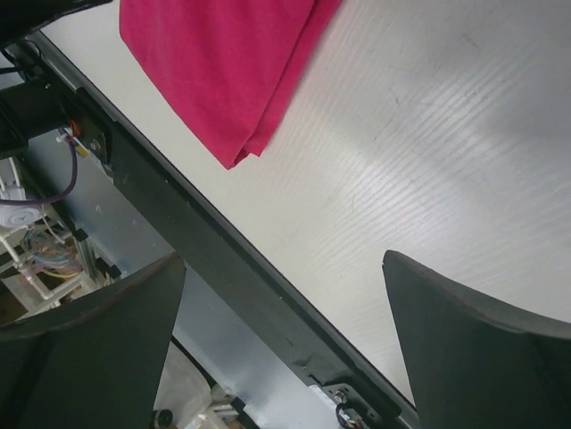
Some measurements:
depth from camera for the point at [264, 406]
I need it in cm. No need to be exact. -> In camera coordinates, the point at [264, 406] has a depth of 68 centimeters.
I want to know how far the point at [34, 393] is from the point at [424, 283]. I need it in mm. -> Between the point at [34, 393] and the point at [424, 283], the distance is 101 millimeters.
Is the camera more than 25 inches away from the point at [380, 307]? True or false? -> false
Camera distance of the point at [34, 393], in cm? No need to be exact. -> The camera sees the point at [34, 393] at a depth of 6 centimeters.
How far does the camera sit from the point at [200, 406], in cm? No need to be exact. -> The z-distance from the camera to the point at [200, 406] is 81 centimeters.
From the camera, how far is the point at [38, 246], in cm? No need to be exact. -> The distance from the camera to the point at [38, 246] is 211 centimeters.
